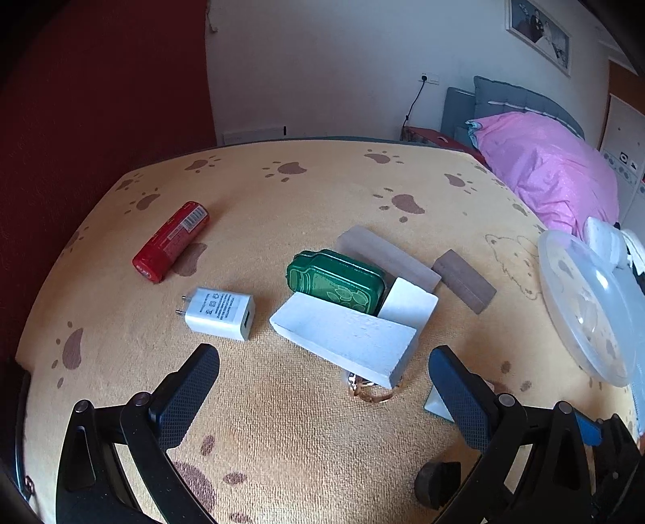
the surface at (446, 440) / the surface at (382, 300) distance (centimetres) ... 10.4
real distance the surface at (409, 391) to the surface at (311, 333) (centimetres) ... 7.5
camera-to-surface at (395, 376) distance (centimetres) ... 10.7
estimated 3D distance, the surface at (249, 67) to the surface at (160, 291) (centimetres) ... 152.8
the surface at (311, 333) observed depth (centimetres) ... 13.8
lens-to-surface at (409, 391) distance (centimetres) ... 14.0
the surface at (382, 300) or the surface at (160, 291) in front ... surface at (382, 300)
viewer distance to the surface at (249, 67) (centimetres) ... 104.2
